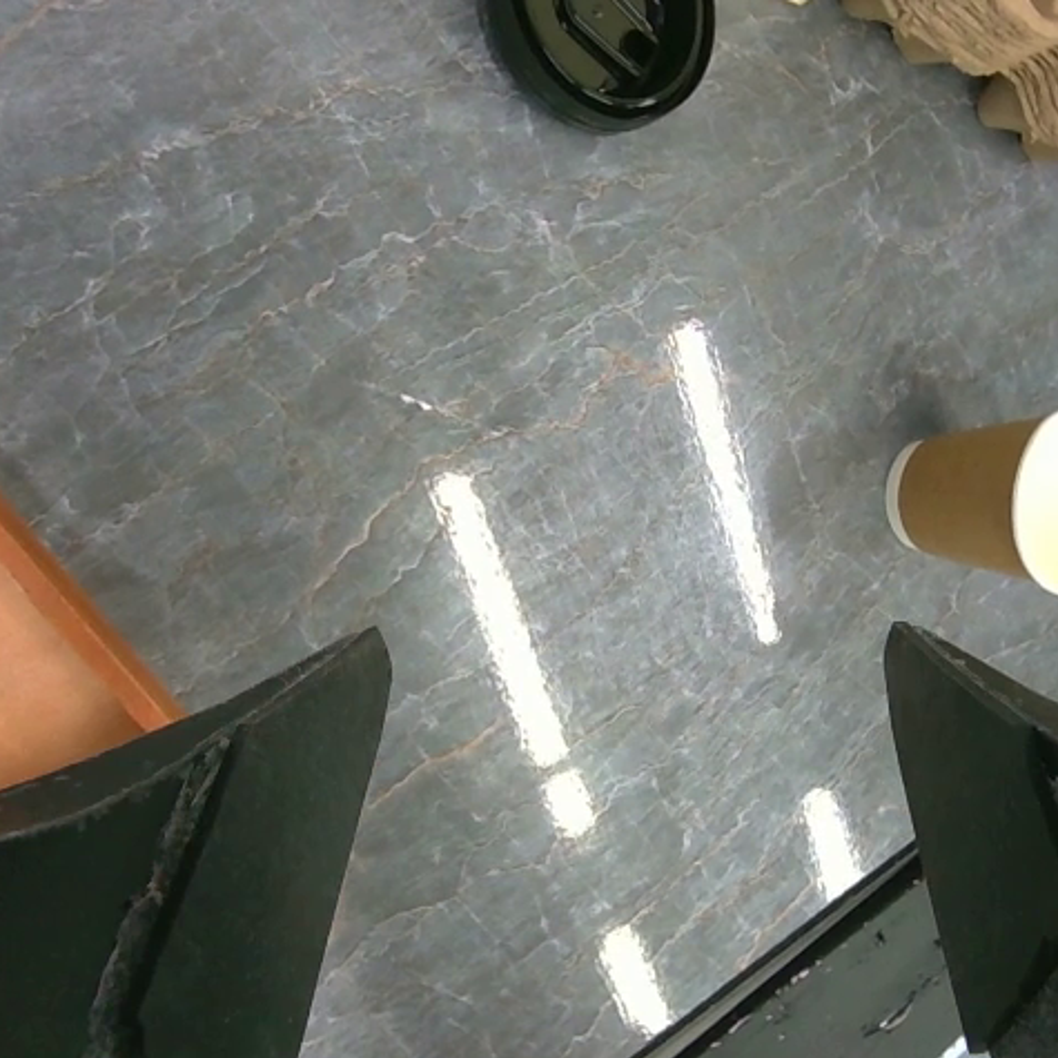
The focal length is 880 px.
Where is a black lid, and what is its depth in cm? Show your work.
Position in the image: (613, 65)
Edges: (506, 65), (707, 65)
Apparent span = 707 - 506 = 201 px
True span ~ 8.0 cm
Distance = focal length * true span / apparent span = 880 * 8.0 / 201 = 35.0 cm
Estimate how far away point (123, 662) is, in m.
0.258
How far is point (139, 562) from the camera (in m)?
0.294
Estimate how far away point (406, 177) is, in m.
0.330
